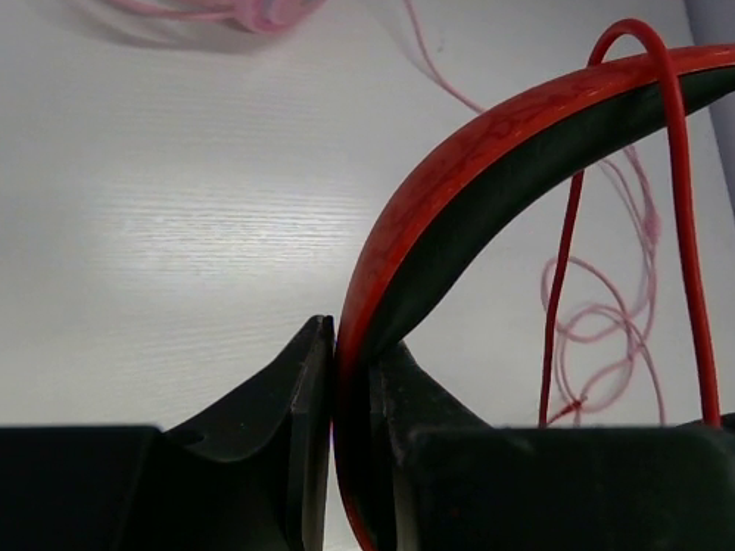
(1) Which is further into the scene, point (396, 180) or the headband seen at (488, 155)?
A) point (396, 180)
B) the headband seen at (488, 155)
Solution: A
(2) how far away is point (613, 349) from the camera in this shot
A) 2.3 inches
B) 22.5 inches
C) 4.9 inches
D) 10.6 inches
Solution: B
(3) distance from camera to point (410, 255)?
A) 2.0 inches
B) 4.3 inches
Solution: B
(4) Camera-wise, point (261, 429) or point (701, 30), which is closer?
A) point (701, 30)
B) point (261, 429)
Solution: B
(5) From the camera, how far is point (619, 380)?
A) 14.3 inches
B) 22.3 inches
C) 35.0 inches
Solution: B
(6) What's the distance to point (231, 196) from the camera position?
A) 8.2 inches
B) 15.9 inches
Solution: B
